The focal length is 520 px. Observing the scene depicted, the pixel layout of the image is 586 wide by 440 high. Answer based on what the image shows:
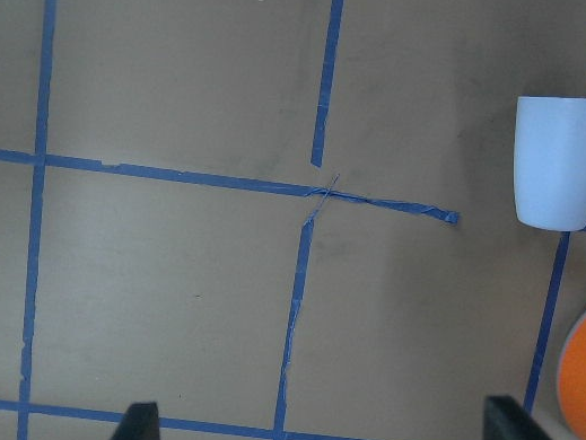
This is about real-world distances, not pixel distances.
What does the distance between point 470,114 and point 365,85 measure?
0.320ft

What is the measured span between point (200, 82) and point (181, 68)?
0.020m

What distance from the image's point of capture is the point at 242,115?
0.461 metres

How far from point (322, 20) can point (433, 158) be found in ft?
0.509

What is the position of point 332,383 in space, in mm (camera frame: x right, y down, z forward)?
(38, 156, 502)

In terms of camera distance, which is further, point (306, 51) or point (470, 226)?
point (470, 226)

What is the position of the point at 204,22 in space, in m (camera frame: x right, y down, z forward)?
(-0.075, -0.170, 0.447)

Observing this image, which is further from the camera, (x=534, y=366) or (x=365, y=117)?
(x=534, y=366)

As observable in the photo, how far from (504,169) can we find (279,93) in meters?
0.214

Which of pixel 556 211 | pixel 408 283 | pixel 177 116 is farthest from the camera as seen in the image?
pixel 408 283

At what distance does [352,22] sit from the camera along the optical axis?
0.452m

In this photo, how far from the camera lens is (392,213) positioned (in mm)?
480

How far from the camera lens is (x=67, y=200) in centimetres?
46.6

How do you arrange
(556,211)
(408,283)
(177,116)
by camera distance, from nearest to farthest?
(556,211), (177,116), (408,283)

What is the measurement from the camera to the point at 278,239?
47.9 cm

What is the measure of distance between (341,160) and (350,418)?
248 mm

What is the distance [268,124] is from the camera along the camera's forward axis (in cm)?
46.3

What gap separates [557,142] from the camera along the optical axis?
41.5 cm

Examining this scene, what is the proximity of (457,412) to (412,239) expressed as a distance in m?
0.178

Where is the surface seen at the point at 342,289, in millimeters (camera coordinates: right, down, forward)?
(46, 65, 489)

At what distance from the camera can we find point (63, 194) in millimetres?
465

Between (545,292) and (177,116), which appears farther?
(545,292)

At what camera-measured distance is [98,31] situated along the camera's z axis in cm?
44.5
